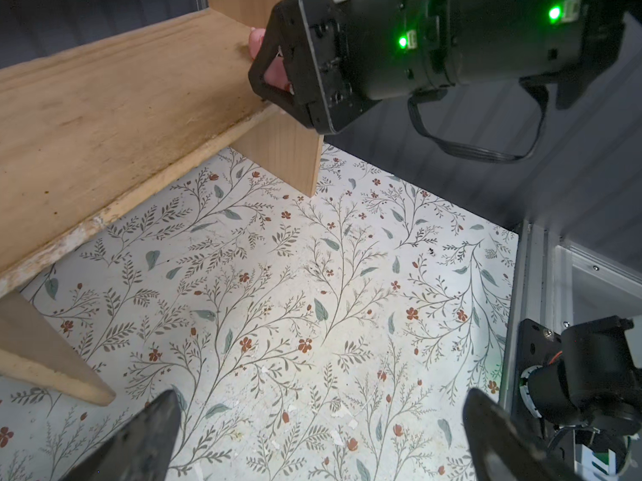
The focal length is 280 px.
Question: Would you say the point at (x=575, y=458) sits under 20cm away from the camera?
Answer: no

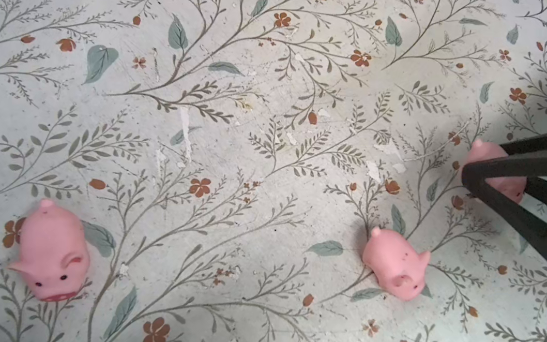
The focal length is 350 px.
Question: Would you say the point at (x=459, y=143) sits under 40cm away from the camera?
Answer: yes

